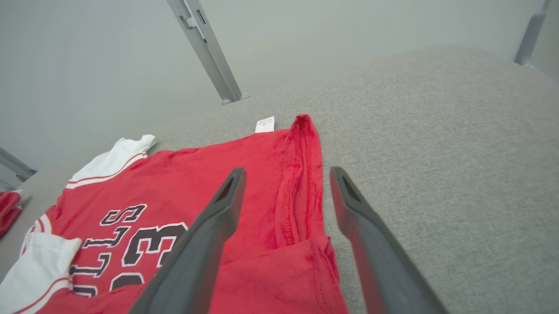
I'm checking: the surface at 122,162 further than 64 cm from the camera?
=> no
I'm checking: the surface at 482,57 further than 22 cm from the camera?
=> yes
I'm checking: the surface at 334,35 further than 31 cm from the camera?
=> yes
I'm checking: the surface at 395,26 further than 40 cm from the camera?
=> yes
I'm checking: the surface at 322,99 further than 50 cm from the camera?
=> no
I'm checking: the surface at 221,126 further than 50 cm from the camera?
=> no
